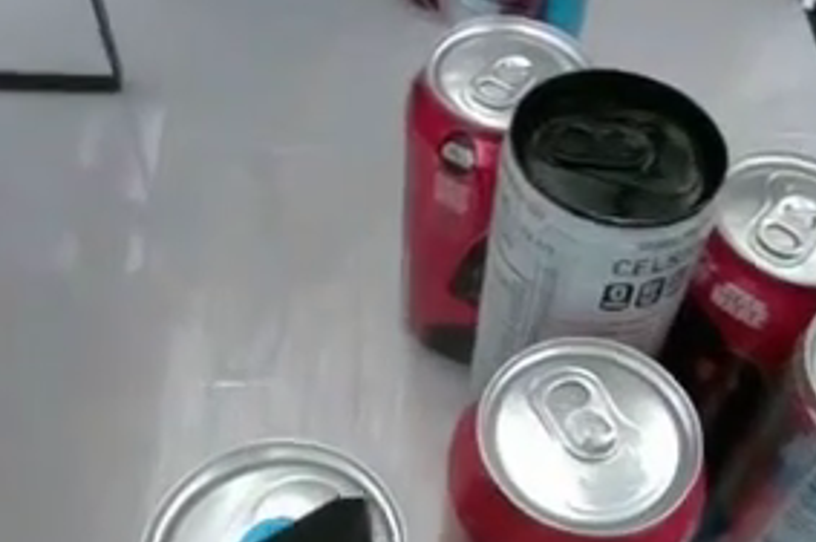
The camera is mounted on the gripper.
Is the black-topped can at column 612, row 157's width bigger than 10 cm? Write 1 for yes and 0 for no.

0

